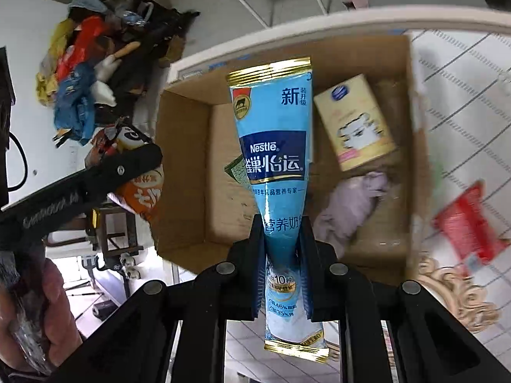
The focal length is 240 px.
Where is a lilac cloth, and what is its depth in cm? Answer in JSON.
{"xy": [352, 200], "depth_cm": 25.1}
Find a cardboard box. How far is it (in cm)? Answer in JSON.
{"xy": [206, 212], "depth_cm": 39.9}
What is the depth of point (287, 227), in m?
0.10
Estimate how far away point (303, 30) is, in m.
0.34
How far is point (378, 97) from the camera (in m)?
0.28
